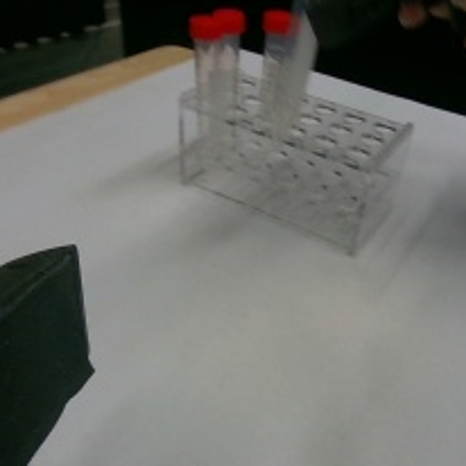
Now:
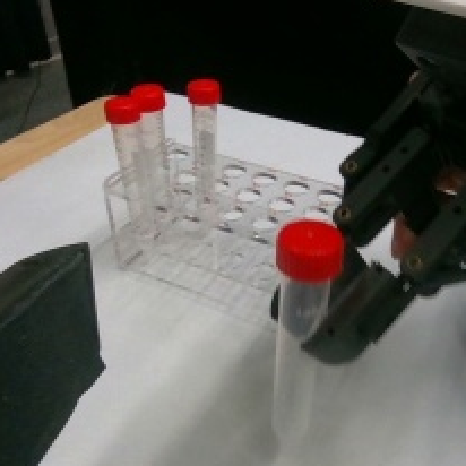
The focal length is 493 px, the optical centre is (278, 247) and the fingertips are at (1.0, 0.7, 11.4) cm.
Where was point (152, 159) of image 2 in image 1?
[225, 81]
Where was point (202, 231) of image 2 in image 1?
[266, 149]
